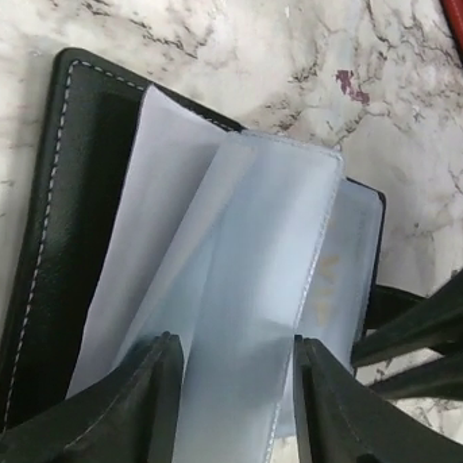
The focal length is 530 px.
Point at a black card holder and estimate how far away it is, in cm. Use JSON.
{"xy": [95, 96], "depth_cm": 13.0}
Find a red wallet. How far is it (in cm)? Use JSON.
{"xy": [460, 19], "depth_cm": 26.3}
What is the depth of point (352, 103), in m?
0.22
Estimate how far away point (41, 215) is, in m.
0.12
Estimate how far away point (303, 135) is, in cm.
19.6
